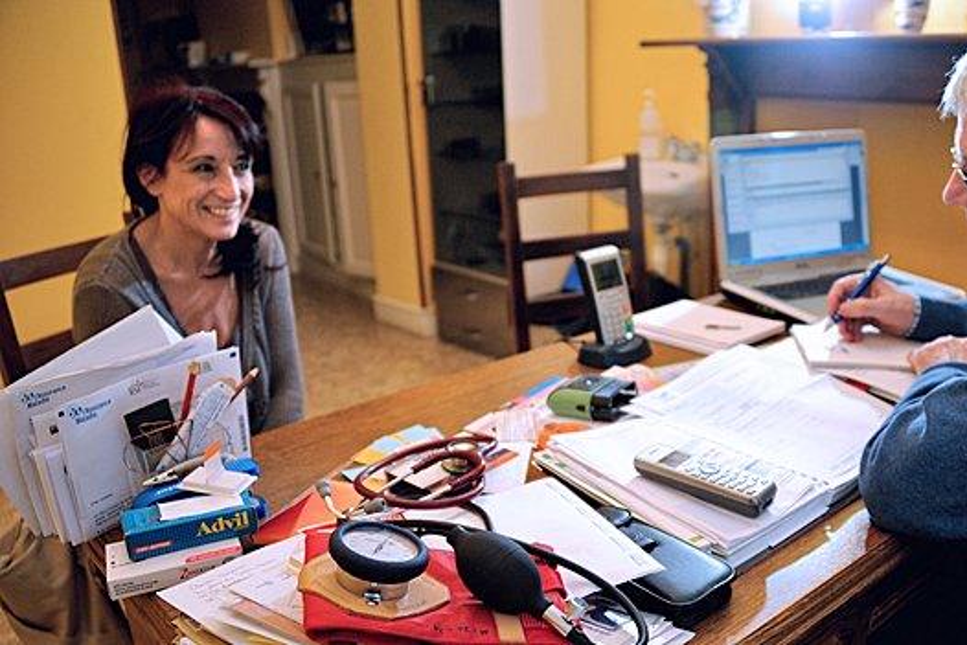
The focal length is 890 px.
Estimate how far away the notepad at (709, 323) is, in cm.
168.0
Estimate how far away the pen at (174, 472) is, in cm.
103.2
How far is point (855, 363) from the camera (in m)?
1.433
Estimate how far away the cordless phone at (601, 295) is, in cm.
155.9
